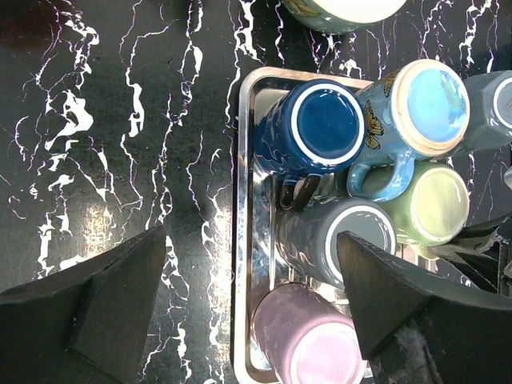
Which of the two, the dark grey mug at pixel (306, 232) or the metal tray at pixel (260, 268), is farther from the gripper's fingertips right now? The metal tray.
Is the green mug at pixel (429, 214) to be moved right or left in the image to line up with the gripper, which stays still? Left.
